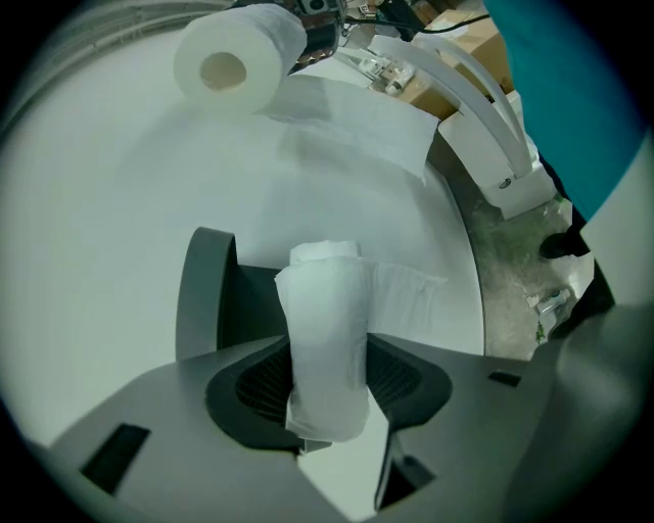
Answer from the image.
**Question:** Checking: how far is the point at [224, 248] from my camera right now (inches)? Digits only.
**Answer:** 2.9

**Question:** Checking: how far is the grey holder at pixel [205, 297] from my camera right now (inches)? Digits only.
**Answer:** 2.5

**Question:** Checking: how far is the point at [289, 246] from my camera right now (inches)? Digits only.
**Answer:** 7.4

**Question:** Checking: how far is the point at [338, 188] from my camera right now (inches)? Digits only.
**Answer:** 10.2

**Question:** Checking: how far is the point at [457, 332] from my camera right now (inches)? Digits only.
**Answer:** 13.4

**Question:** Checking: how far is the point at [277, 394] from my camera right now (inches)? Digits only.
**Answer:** 2.7

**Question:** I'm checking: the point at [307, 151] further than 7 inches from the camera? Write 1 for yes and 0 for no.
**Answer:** 1

